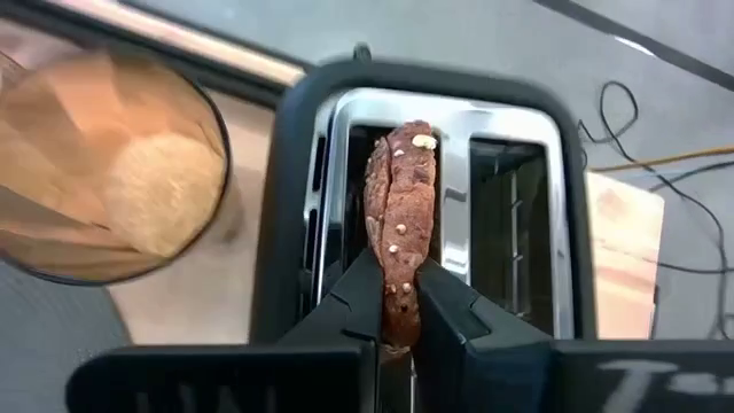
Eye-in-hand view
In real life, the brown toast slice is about 3 inches long.
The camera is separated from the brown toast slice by 4 inches.
